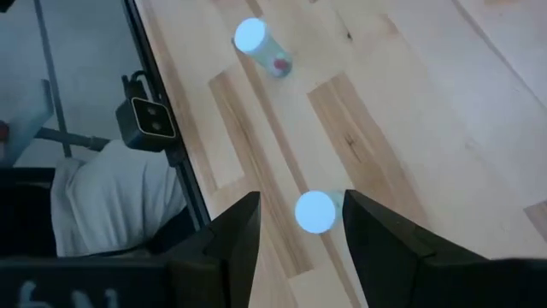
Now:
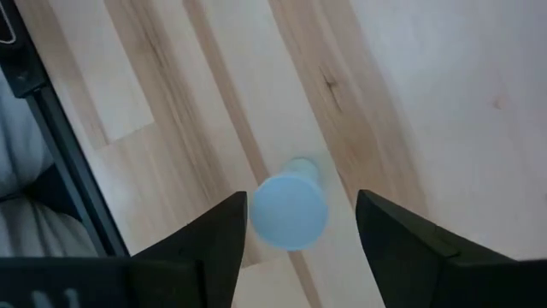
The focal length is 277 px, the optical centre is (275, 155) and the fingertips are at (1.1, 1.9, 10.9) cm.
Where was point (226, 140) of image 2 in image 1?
[287, 184]
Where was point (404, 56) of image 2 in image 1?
[397, 122]
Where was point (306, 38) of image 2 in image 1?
[333, 118]
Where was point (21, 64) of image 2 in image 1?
[174, 148]
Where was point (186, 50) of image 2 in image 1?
[262, 131]
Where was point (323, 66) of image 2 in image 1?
[345, 133]
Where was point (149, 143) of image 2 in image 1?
[240, 188]
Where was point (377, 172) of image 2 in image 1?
[388, 197]
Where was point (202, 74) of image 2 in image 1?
[272, 144]
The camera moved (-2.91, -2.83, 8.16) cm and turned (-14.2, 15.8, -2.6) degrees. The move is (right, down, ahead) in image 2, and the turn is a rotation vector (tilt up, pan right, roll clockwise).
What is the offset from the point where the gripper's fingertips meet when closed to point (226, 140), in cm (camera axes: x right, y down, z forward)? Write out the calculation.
In image 1: (287, 184)
Lens distortion: small
Corrected for the turn = (287, 184) rotated by (14.2, -15.8, 2.6) degrees = (209, 113)
Parallax in y = 113 - 140 = -27 px
Pixels from centre = 113 - 155 = -42 px
Depth = (focal length * move down - pixels from centre * move ahead) / parallax = (277 * (-2.83) - (-42) * 8.16) / (-27) = (-783.91 - (-342.72)) / (-27) = -441.19 / (-27) = 16.3 cm
Right of the camera = (x - centre x) * depth / focal length = (226 - 275) * 16.3 / 277 = -2.9 cm
Down from the camera = (y - centre y) * depth / focal length = (140 - 155) * 16.3 / 277 = -0.9 cm
Offset = (right, down, depth) - fingertips = (-2.9, -0.9, 16.3) - (1.1, 1.9, 10.9) = (-4.0, -2.8, 5.4) cm
Would closing now pinch that exact spot? no
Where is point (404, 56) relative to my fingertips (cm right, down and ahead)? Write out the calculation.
In image 1: (397, 122)
Lens distortion: small
Corrected for the turn = (397, 122) rotated by (14.2, -15.8, 2.6) degrees = (321, 58)
Parallax in x = 321 - 404 = -83 px
Pixels from centre = 321 - 275 = 46 px
Depth = (focal length * move right - pixels from centre * move ahead) / parallax = (277 * (-2.91) - 46 * 8.16) / (-83) = (-806.07 - 375.36) / (-83) = -1181.43 / (-83) = 14.2 cm
Right of the camera = (x - centre x) * depth / focal length = (404 - 275) * 14.2 / 277 = 6.6 cm
Down from the camera = (y - centre y) * depth / focal length = (56 - 155) * 14.2 / 277 = -5.1 cm
Offset = (right, down, depth) - fingertips = (6.6, -5.1, 14.2) - (1.1, 1.9, 10.9) = (5.5, -7.0, 3.3) cm
Would closing now pinch that exact spot? no
